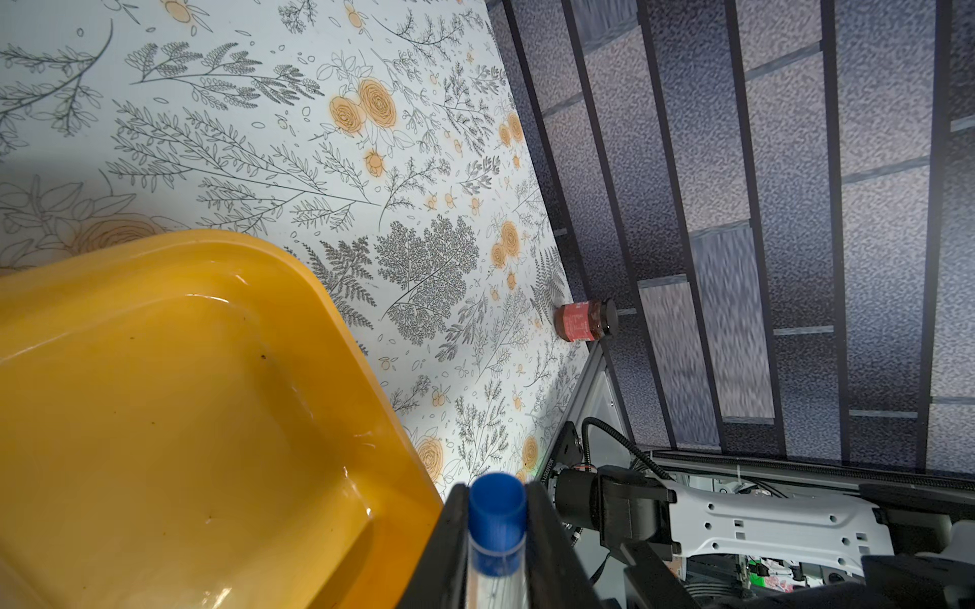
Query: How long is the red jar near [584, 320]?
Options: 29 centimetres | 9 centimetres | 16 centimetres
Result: 9 centimetres
